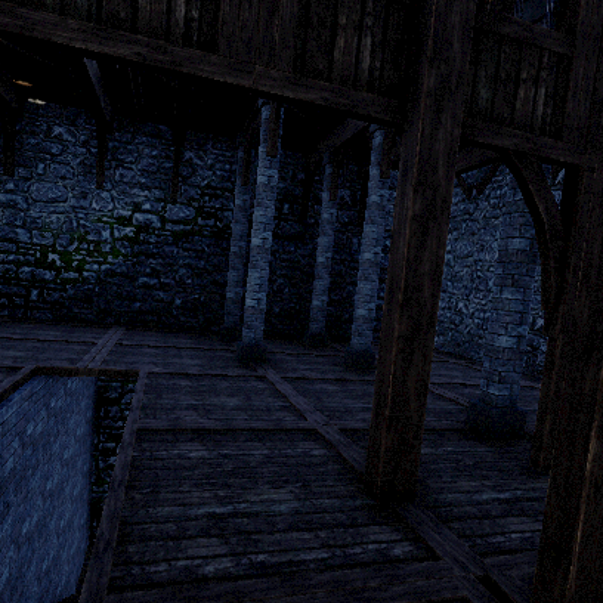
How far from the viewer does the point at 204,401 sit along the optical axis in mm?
6379

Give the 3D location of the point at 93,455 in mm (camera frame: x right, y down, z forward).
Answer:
(-6330, 4772, 14508)

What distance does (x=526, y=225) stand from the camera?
5.77 metres

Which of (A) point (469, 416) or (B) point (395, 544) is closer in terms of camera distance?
(B) point (395, 544)

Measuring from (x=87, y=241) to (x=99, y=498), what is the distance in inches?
309

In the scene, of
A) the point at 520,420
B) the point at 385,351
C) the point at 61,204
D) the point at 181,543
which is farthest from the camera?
the point at 61,204

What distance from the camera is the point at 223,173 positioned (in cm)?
1512

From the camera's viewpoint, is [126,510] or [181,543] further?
[126,510]

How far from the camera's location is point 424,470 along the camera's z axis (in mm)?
4487

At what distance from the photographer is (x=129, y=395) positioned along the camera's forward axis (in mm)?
14693

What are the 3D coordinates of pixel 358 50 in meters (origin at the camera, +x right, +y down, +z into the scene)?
(0.44, -1.89, 3.71)

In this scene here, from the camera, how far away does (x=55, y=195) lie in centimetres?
1392

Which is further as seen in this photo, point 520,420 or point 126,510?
point 520,420

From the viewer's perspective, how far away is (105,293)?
14327 millimetres

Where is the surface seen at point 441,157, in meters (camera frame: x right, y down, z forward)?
(1.06, -1.07, 3.59)

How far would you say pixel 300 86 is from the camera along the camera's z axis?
356 centimetres

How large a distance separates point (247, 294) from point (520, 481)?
6.45 meters

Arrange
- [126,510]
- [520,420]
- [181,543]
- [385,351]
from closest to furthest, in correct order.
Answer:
[181,543] < [126,510] < [385,351] < [520,420]

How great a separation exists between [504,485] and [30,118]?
14821 millimetres

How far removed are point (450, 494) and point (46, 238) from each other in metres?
13.5

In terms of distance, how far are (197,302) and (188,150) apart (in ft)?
15.1

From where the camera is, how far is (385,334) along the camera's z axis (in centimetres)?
376

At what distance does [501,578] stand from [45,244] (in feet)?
47.2
